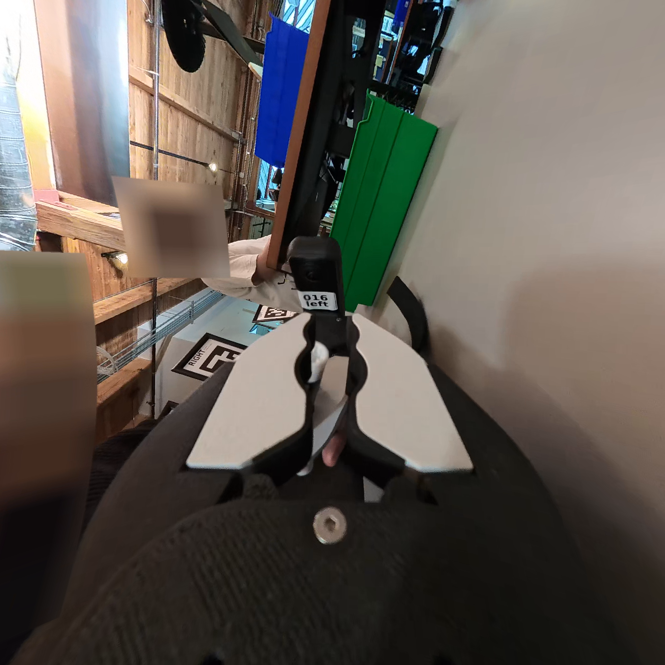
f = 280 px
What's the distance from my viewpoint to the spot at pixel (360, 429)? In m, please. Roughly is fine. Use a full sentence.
By my estimate, the spot at pixel (360, 429) is 0.07 m from the camera.
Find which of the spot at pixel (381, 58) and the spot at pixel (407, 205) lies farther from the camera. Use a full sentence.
Of the spot at pixel (381, 58) and the spot at pixel (407, 205), the one with the larger depth is the spot at pixel (381, 58).
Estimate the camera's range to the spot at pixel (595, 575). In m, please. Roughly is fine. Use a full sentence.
The depth at the spot at pixel (595, 575) is 0.07 m.
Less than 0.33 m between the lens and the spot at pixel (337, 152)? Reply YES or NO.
NO.
